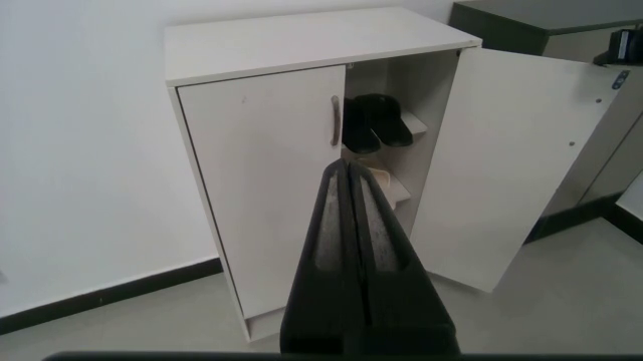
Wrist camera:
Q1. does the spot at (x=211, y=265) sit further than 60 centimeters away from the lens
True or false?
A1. true

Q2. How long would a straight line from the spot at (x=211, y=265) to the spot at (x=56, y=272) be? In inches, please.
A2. approx. 15.2 inches

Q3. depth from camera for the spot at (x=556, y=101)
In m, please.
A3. approx. 0.531 meters

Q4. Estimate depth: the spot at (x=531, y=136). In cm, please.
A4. approx. 58.0 centimeters

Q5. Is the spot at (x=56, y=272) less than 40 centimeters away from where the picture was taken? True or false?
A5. false

